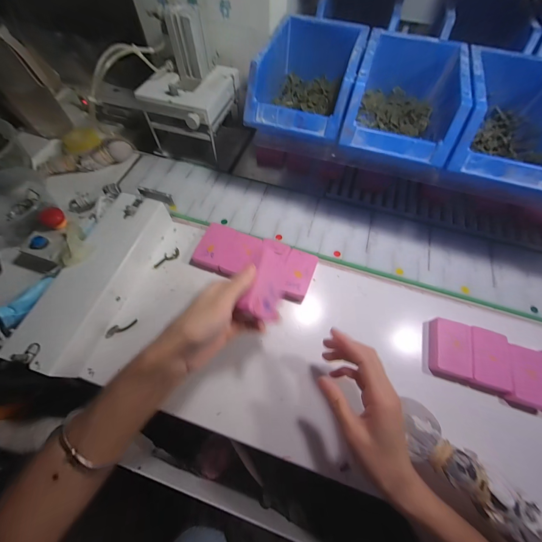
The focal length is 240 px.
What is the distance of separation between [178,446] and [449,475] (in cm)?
33.5

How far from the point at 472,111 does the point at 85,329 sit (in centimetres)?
50.4

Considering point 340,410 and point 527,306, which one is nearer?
point 340,410

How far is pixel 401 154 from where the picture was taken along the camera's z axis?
28.9cm

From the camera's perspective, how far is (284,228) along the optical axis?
0.400m

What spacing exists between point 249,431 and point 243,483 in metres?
0.126

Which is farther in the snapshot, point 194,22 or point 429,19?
point 429,19

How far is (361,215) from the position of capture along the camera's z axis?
0.415m

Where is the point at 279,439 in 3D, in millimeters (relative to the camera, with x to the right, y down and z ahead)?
(10, 194, 278)

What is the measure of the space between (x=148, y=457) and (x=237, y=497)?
0.450 feet

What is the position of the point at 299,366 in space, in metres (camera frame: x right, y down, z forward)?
(0.036, 0.123, 0.309)

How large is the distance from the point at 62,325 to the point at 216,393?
0.198 m

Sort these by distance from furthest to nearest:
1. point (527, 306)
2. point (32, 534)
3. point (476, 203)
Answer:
point (476, 203)
point (527, 306)
point (32, 534)

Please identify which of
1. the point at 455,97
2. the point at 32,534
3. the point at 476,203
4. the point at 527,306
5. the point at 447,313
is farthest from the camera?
the point at 447,313

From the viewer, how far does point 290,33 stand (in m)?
0.356

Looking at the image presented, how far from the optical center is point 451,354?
30.6 centimetres

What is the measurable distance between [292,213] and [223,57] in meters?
0.310

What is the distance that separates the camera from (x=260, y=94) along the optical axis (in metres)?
0.316

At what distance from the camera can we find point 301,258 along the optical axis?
359mm

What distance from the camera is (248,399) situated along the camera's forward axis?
295 millimetres

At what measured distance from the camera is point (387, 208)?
0.434 m

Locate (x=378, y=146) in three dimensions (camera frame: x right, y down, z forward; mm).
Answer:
(129, -150, 291)

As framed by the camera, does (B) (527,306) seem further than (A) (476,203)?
No
